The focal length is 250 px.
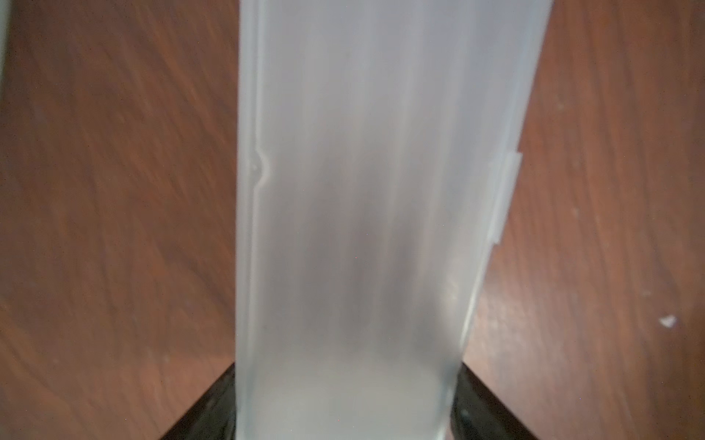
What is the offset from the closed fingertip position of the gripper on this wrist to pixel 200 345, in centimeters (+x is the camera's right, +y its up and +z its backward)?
(-6.2, 0.4, -0.9)

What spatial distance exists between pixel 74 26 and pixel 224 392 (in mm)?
121

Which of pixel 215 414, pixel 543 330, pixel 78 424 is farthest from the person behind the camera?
pixel 78 424

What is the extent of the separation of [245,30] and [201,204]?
0.056 metres

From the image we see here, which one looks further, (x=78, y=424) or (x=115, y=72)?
(x=78, y=424)

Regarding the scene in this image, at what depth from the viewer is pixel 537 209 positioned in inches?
3.43

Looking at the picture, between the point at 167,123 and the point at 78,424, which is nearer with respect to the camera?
the point at 167,123

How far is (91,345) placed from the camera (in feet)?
0.353

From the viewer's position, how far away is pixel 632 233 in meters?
0.088

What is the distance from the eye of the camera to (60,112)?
8.7 cm

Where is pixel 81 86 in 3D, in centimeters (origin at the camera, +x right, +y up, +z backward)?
(-9.1, 4.6, -8.5)

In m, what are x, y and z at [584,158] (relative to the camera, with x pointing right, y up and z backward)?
(0.080, 0.022, -0.083)

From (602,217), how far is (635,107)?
0.034m

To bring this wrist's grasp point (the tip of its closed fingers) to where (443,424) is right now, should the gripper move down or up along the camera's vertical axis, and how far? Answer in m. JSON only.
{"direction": "down", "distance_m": 0.018}

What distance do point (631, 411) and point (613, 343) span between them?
34 millimetres

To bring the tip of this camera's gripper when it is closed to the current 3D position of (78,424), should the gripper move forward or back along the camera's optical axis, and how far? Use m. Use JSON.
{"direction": "forward", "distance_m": 0.023}

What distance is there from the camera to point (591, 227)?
88 millimetres

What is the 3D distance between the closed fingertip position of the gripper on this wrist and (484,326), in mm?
55

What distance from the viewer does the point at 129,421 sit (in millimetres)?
116

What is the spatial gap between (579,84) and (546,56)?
1.4cm

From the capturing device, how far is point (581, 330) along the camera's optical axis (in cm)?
9.6

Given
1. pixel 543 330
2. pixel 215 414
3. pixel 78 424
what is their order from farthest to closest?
pixel 78 424
pixel 543 330
pixel 215 414

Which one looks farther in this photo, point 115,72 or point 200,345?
point 200,345

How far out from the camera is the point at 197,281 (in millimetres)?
98

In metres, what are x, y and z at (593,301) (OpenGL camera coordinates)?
(0.093, -0.026, -0.093)

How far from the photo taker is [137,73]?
83mm
